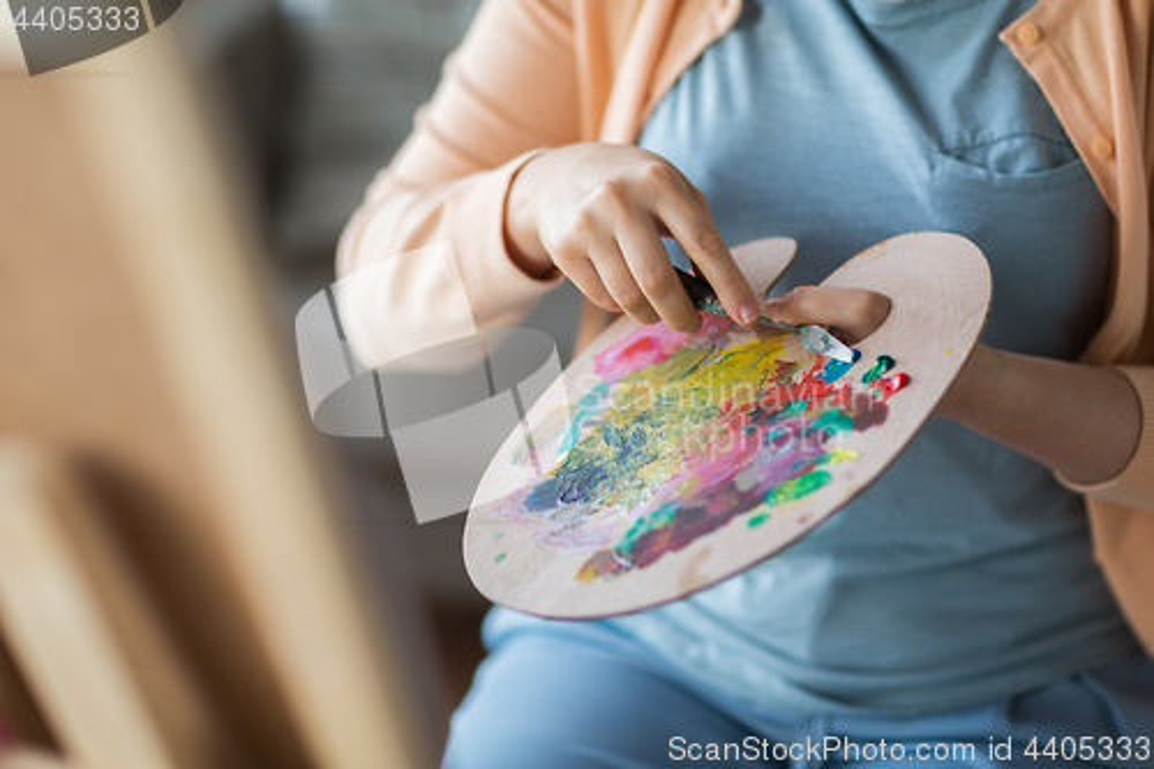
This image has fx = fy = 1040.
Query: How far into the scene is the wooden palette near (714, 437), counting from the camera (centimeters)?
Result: 51 centimeters
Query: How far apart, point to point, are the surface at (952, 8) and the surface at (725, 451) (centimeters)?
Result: 33 centimeters
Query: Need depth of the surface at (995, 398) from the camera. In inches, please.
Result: 23 inches
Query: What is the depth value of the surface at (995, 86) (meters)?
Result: 0.62 meters
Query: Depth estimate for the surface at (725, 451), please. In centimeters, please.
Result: 50 centimeters
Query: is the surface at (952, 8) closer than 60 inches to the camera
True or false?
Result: true
